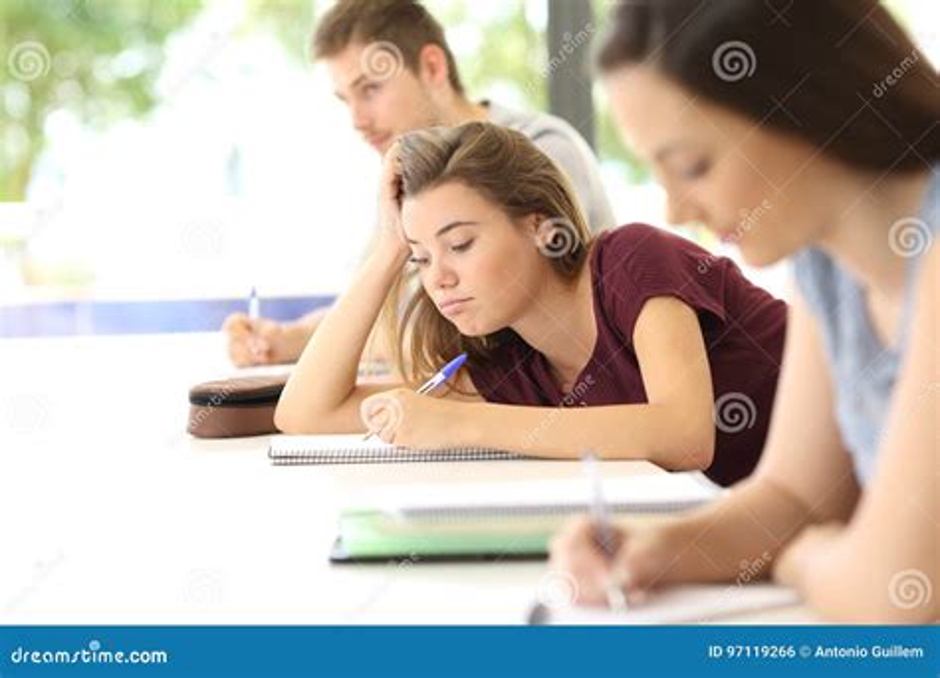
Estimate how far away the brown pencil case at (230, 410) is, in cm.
353.7
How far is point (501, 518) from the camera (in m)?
2.826
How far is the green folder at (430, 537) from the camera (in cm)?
283.0
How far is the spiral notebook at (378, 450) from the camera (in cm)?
330.9
